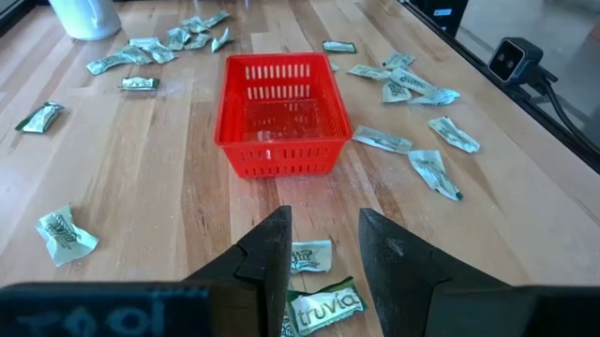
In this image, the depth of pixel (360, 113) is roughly 0.365 m.
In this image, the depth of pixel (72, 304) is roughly 0.034 m.
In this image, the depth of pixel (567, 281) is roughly 0.226 m.
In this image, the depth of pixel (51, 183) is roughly 0.287 m.
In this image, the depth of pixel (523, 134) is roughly 0.340 m.
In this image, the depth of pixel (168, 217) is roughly 0.263 m.
